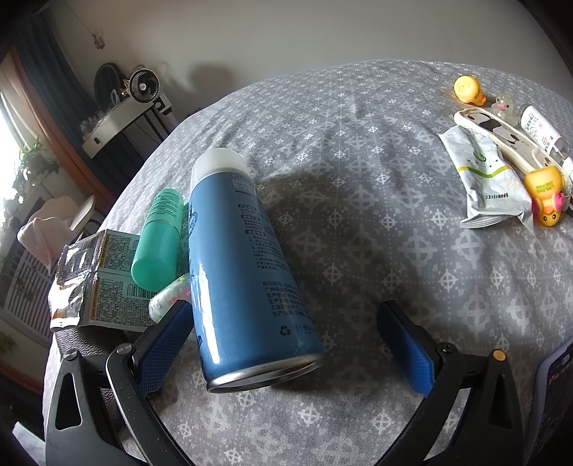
camera-to-surface at x=150, y=223 distance:
5.8 in.
depth to the surface at x=129, y=172:
49.1 in.
straight-line distance the surface at x=418, y=369 to the surface at x=290, y=258:
3.8 in.
the surface at x=461, y=278 depth (from camera):
3.5 in.
range to the surface at x=123, y=297:
4.8 in.
the surface at x=290, y=258 depth value:
5.4 in.
the surface at x=461, y=278 to the surface at x=150, y=223 dist:
8.2 in.
